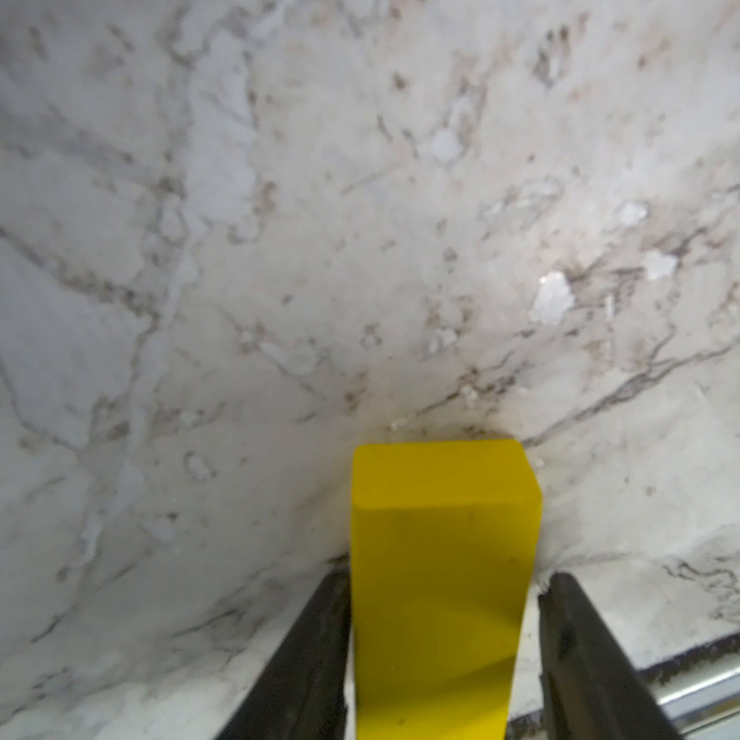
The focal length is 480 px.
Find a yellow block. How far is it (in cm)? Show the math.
Pixel: (447, 499)
Edges: (352, 589), (526, 589)
Span in the image = 526 − 352 = 174 px
Real span ≈ 2.8 cm
Distance from the camera = focal length × real span / span in the image = 480 × 2.8 / 174 = 7.7 cm
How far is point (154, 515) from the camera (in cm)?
8.6
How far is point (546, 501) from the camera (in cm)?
9.9
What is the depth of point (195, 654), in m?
0.099
